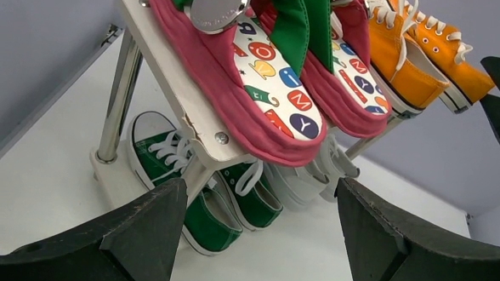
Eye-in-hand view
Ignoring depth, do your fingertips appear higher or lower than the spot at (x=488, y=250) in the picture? In the picture, the fingertips appear higher than the spot at (x=488, y=250).
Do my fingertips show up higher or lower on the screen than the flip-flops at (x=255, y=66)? The fingertips are lower in the image.
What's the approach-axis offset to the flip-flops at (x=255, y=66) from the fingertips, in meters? It's 0.143 meters.
